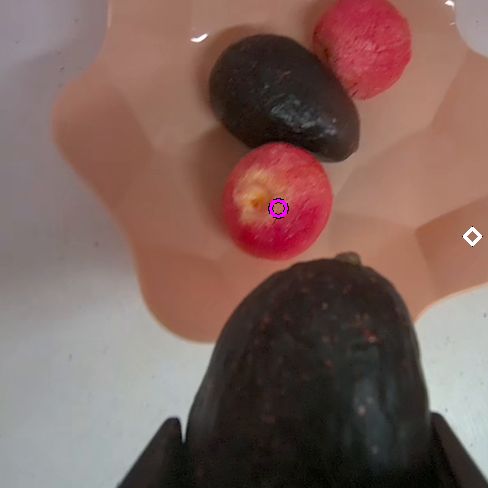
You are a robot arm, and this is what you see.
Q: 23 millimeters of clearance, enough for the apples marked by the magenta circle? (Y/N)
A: N
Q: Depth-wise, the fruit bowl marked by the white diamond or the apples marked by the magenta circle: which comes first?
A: apples
